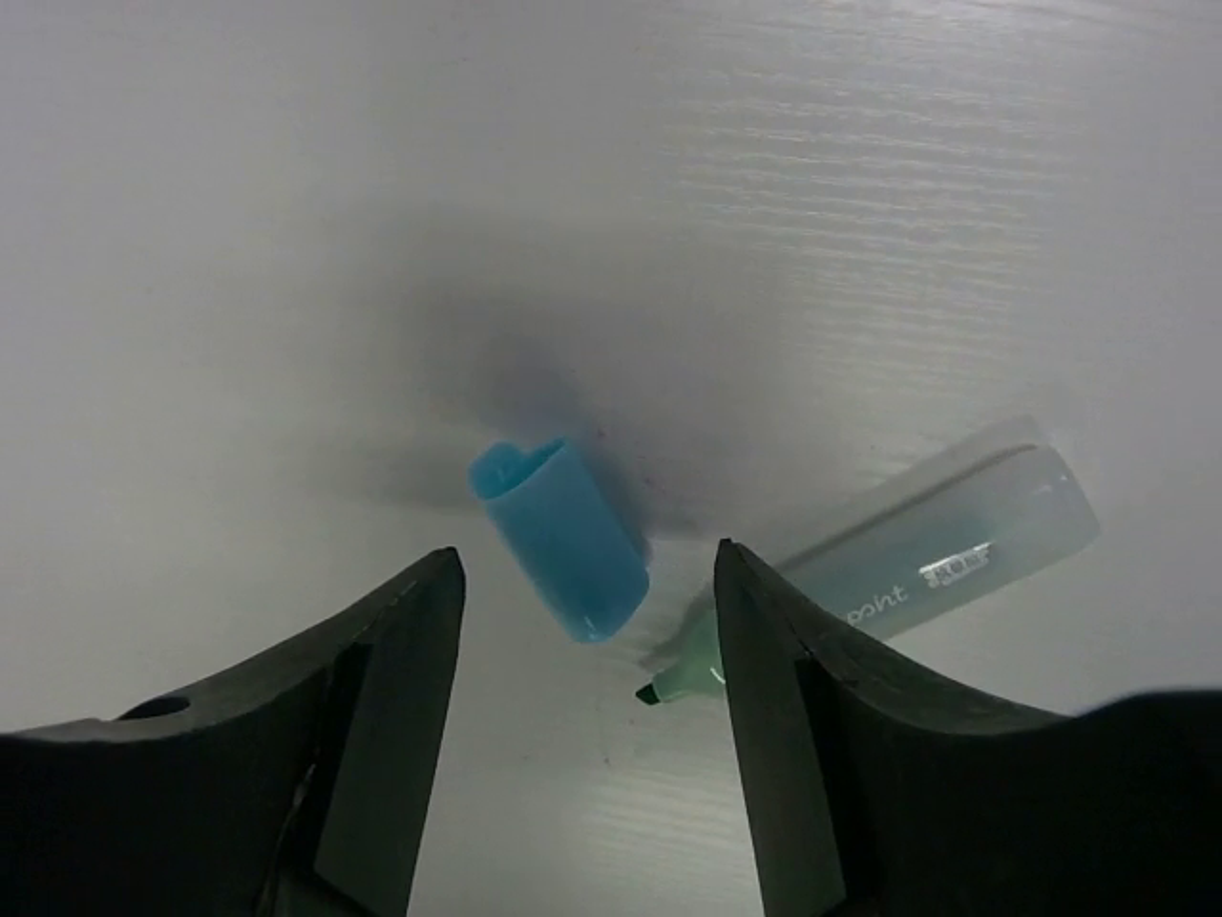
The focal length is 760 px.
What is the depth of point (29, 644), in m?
0.204
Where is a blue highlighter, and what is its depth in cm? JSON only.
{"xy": [545, 505], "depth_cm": 15.2}
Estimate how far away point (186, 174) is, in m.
0.150
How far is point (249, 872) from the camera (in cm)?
6.5
